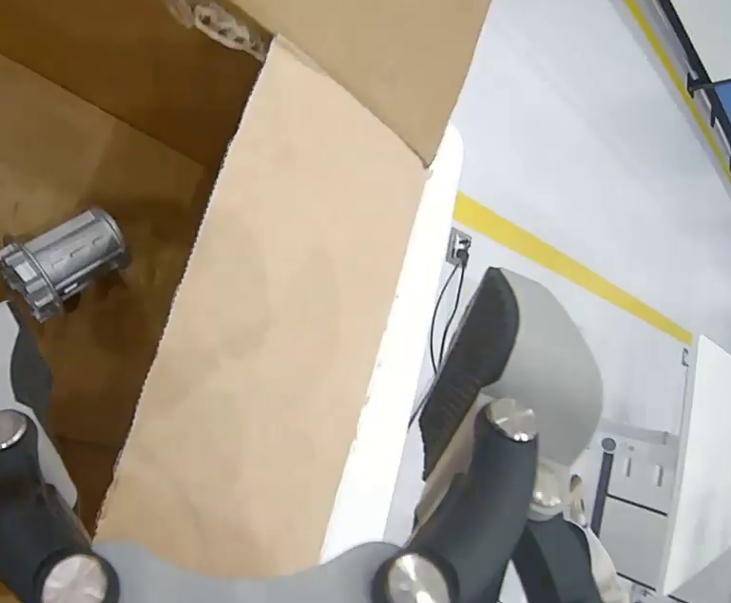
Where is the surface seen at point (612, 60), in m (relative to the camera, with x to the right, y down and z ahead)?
(1.185, -1.143, 2.389)

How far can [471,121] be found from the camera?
159.7 centimetres

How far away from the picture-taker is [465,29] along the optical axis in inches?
10.54

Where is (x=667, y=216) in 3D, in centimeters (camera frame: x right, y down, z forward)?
(164.9, -44.4, 288.0)

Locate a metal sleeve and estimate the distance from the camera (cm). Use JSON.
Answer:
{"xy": [64, 262], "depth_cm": 23.5}

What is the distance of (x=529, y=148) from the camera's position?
6.087 feet

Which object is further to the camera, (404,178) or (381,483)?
(381,483)

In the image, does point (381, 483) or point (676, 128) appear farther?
point (676, 128)

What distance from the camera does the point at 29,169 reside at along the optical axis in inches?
9.84

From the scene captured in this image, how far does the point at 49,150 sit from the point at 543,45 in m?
2.116

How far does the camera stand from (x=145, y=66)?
22.5cm

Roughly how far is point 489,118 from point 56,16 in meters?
1.648

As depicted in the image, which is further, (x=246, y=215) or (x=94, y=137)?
(x=94, y=137)

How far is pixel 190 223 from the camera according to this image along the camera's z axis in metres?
0.331

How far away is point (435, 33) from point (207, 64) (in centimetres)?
12.7

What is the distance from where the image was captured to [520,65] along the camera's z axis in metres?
1.814

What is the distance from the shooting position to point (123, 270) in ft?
0.972

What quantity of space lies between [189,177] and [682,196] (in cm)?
342.7
